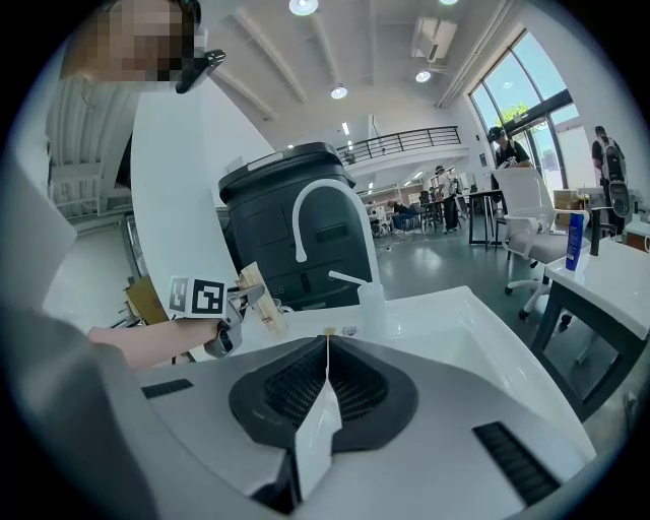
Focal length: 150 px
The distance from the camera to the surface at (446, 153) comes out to three thousand eight hundred seventy-five millimetres.
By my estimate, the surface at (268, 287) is six hundred millimetres from the camera.
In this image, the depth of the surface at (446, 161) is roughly four thousand one hundred fifteen millimetres.
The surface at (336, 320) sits four hundred seven millimetres from the camera.
